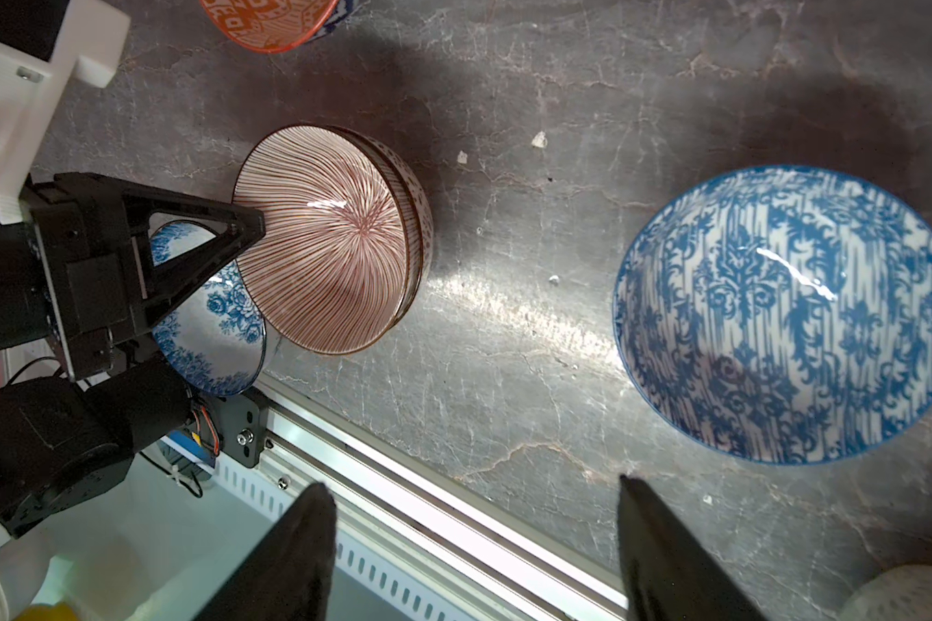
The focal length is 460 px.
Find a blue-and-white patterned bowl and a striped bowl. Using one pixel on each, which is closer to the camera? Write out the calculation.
Blue-and-white patterned bowl: pixel (789, 308), depth ≈ 22.0 cm
Striped bowl: pixel (333, 274), depth ≈ 28.3 cm
Compare the depths: 22.0 < 28.3
Answer: blue-and-white patterned bowl
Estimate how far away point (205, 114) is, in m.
0.350
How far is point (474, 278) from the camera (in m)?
0.293
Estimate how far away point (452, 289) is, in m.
0.301
